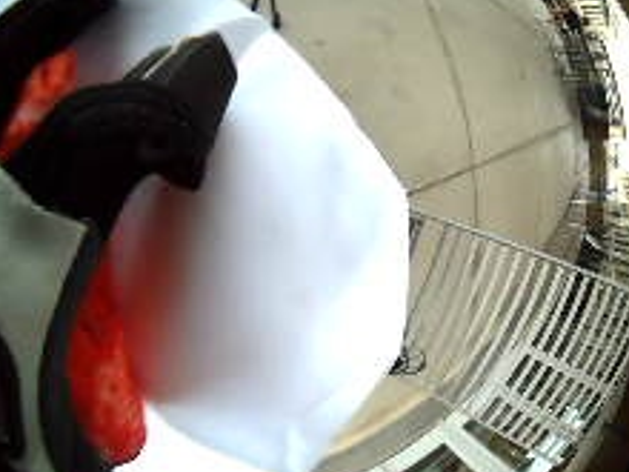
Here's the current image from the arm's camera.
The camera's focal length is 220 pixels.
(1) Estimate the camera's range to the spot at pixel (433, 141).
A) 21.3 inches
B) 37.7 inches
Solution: B) 37.7 inches
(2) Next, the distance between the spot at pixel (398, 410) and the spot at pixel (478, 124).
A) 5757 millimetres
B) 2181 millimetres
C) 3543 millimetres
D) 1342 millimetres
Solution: B) 2181 millimetres
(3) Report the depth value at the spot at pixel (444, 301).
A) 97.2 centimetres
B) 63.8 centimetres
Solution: A) 97.2 centimetres
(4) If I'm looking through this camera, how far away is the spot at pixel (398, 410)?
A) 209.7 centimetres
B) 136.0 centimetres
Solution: B) 136.0 centimetres
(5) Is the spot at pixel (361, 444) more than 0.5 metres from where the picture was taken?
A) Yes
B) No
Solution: A) Yes
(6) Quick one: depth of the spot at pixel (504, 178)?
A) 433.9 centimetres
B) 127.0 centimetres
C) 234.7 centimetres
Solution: B) 127.0 centimetres
